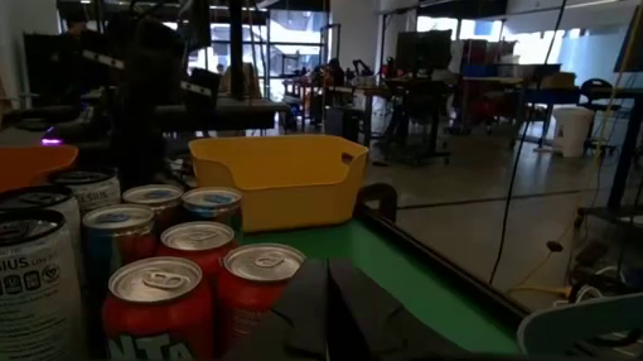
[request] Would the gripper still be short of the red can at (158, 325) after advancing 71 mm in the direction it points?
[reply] yes
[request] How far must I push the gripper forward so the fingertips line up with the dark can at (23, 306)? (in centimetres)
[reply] 9.4
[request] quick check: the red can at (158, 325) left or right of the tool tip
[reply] left
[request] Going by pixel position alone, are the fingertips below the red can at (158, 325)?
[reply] no
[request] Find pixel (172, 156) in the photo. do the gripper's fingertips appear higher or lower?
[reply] lower
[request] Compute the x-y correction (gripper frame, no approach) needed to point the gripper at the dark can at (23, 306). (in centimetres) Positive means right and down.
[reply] [-14.8, 7.6]
